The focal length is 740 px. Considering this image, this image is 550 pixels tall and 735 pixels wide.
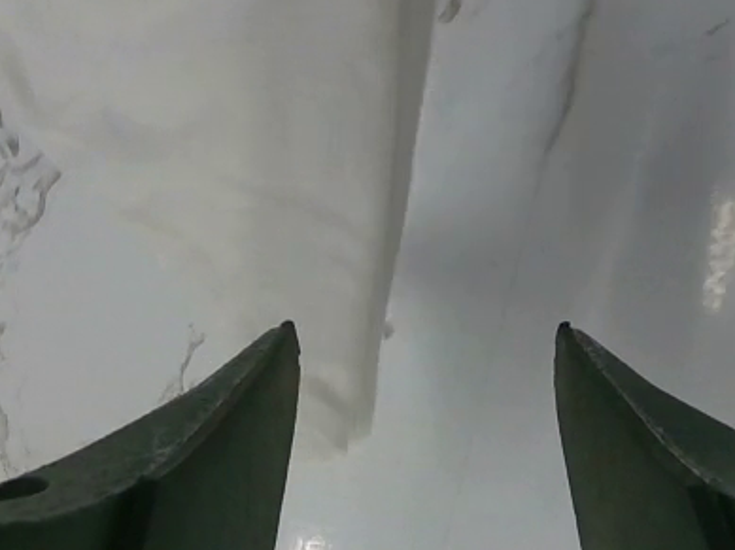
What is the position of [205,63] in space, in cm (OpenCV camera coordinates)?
(-4.0, -5.2, 18.4)

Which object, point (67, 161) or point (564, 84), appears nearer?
point (564, 84)

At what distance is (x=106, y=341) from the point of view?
21.8 cm

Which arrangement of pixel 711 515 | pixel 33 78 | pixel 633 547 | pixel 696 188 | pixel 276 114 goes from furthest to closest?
1. pixel 33 78
2. pixel 276 114
3. pixel 696 188
4. pixel 633 547
5. pixel 711 515

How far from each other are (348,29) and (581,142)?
2.34 inches

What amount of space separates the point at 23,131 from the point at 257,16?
78 millimetres

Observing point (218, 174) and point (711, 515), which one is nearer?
point (711, 515)

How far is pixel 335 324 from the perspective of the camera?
19.3 centimetres

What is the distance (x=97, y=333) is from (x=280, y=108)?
3.46 inches

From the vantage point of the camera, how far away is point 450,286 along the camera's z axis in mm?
180

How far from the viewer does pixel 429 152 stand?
0.17 meters

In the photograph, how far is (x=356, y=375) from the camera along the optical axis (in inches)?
7.67

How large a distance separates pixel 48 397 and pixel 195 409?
0.478ft

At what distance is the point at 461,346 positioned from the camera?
18.3 cm

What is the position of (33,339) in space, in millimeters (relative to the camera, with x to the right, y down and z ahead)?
(-98, 19, 226)

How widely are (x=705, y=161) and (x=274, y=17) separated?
10.4 centimetres

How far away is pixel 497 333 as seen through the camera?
0.18 m

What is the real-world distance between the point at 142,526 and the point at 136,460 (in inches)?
0.58

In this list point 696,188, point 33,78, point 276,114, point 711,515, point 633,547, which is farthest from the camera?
point 33,78

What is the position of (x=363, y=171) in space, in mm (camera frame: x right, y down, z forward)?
(-1, -25, 178)

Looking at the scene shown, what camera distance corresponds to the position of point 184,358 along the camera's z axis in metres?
0.21

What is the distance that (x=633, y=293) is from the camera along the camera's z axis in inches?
6.54
